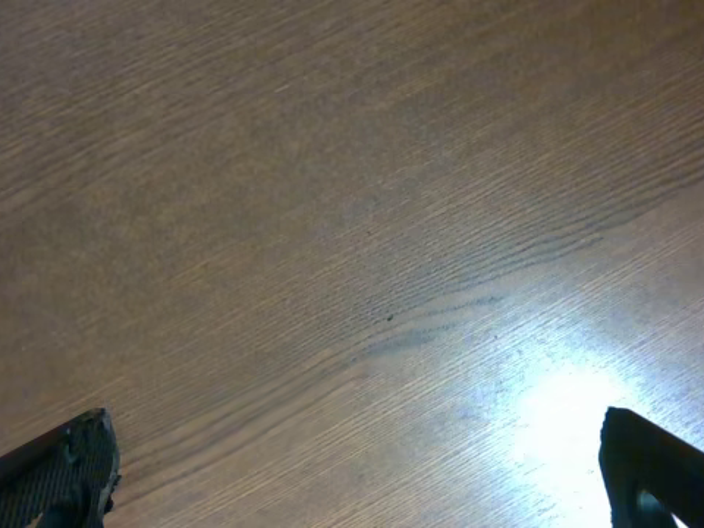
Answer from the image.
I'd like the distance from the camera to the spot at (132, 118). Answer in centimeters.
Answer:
25.2 cm.
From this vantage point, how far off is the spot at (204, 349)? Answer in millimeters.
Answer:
267 mm.
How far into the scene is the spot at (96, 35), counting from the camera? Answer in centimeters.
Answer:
24.7 cm.
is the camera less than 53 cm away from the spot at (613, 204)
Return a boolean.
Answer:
True
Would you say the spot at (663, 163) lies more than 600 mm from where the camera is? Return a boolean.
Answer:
False
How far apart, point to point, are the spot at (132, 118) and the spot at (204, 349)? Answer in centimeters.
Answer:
13.2 cm.
